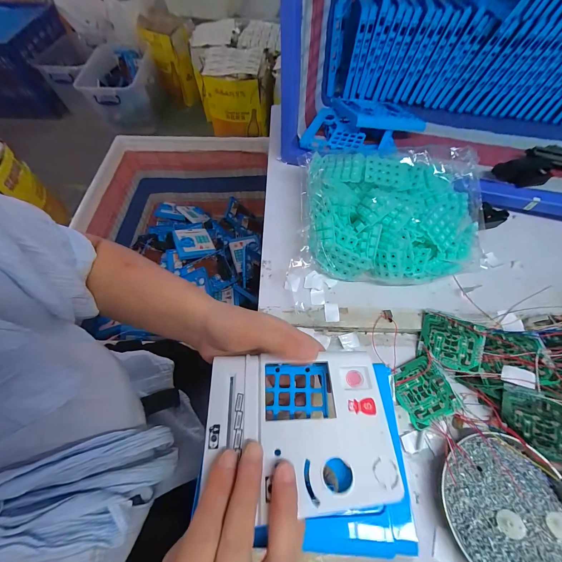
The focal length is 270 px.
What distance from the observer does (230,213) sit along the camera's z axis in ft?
4.070

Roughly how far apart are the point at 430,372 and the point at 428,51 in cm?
65.3

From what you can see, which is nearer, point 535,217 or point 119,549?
point 119,549

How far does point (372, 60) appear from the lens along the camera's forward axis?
0.598m

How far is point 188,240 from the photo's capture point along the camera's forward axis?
37.82 inches

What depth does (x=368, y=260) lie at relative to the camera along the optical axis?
0.379 m

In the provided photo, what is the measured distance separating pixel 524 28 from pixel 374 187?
45.2 cm

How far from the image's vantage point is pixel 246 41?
1.385 m

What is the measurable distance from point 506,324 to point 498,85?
21.88 inches

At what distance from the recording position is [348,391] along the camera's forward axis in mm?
224

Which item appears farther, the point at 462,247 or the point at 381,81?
the point at 381,81

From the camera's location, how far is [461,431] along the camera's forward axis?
326 millimetres

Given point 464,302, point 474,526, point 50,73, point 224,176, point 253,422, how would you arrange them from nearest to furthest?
point 253,422 → point 474,526 → point 464,302 → point 224,176 → point 50,73

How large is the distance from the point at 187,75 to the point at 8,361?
203.4cm

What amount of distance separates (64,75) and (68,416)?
2271 millimetres

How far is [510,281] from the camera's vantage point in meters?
0.428

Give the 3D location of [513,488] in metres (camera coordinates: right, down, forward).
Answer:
(0.260, 0.232, 0.296)

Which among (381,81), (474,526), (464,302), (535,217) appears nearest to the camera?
(474,526)

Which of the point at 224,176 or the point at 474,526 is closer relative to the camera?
the point at 474,526

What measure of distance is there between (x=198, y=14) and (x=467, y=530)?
228.3 centimetres

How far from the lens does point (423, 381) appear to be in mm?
345

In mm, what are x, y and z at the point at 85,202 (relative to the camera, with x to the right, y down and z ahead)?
(-740, -299, 1006)

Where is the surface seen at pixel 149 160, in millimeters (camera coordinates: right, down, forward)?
(-543, -497, 1095)
